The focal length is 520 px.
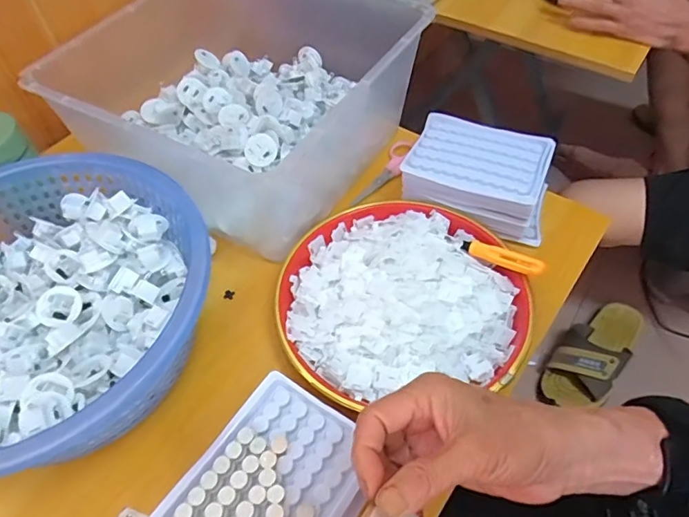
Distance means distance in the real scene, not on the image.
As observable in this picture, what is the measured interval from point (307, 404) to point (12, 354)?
22.2 cm

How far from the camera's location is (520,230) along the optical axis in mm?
498

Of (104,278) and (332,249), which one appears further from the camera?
(332,249)

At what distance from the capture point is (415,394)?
282 millimetres

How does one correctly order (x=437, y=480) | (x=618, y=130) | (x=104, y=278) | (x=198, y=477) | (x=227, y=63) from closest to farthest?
(x=437, y=480) < (x=198, y=477) < (x=104, y=278) < (x=227, y=63) < (x=618, y=130)

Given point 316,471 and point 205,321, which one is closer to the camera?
point 316,471

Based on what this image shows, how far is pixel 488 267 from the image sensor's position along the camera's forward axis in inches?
18.57

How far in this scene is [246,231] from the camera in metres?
0.510

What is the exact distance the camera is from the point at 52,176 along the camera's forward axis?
46.9 cm

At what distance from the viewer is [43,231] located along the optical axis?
0.469m

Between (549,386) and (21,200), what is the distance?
2.790 feet

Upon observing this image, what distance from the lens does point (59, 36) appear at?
0.621 meters

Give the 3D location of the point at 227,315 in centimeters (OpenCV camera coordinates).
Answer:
(-11.0, 5.4, 48.5)

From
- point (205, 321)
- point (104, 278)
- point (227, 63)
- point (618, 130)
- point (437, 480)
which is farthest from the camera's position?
point (618, 130)

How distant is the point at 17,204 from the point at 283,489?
35.7cm

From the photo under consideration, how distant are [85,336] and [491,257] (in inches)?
13.68

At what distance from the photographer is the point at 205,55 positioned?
2.078 feet

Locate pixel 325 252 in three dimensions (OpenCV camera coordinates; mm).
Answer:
(-19, -6, 498)

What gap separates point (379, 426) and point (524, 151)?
0.346 meters

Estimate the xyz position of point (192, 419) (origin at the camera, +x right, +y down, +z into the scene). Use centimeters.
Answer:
(-13.4, 14.2, 45.4)

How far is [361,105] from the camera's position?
585 millimetres

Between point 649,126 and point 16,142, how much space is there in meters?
1.388

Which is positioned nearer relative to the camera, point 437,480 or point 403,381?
point 437,480
